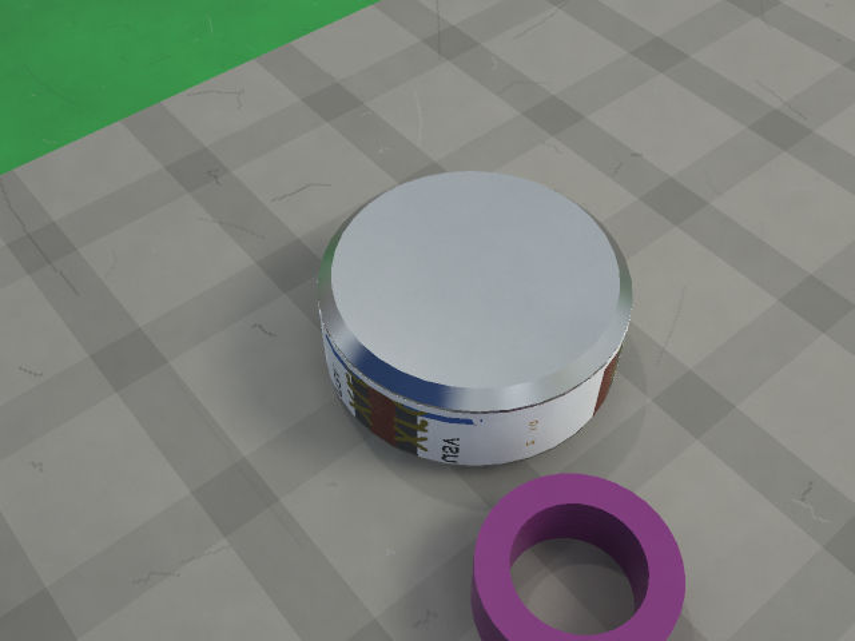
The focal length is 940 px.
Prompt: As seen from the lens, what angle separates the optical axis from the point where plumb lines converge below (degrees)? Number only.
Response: 38

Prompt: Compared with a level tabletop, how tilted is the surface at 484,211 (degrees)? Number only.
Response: 0

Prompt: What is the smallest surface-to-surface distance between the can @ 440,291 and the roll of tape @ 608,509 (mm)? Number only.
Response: 13

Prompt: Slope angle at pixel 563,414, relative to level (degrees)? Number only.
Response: 90

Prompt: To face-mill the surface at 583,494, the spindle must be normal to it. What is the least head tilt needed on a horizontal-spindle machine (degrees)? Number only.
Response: 90

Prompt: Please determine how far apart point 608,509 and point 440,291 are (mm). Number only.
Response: 70

